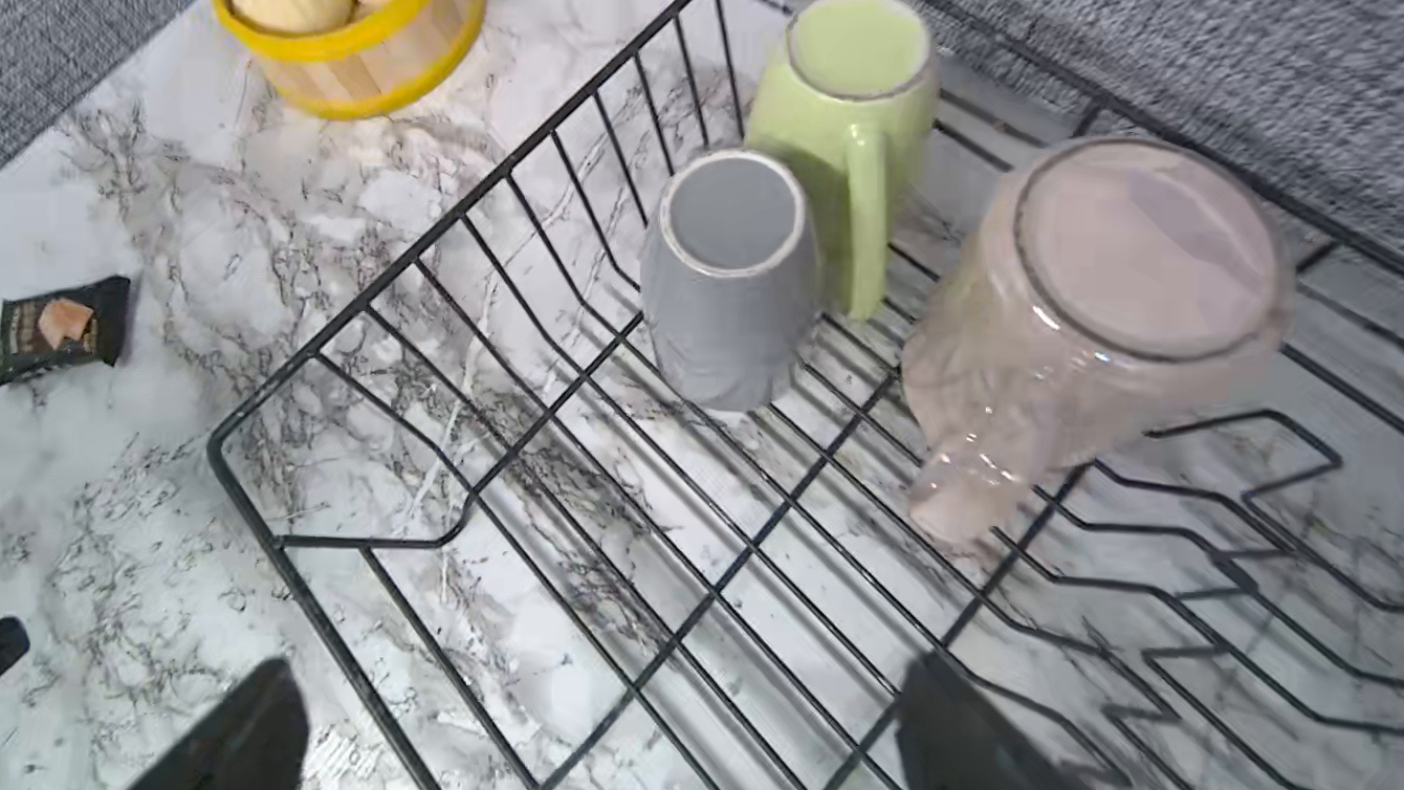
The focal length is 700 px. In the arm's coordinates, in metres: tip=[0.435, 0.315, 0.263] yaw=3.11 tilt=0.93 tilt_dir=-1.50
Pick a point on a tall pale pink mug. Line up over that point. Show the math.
Tall pale pink mug: at (1088, 307)
Where the gripper would land: (674, 691)
Gap right in the picture ≈ 0.132 m
Gap up in the picture ≈ 0.098 m
Picture right, in the arm's axes = (cos(yaw), sin(yaw)) = (cos(3.11), sin(3.11)) = (-1.000, 0.032)
Picture up, in the arm's axes = (-sin(yaw), cos(yaw)) = (-0.032, -1.000)
Move = gap right × picture right + gap up × picture up = 0.132 × (-1.000, 0.032) + 0.098 × (-0.032, -1.000) = (-0.135, -0.094) m
Target = tip + move = (0.435, 0.315) + (-0.135, -0.094) = (0.300, 0.221) m
Length of the move = √((-0.135)² + (-0.094)²) = 0.165 m
Lined up before the move (within 0.02 m)? 0.165 ≥ 0.02, so no
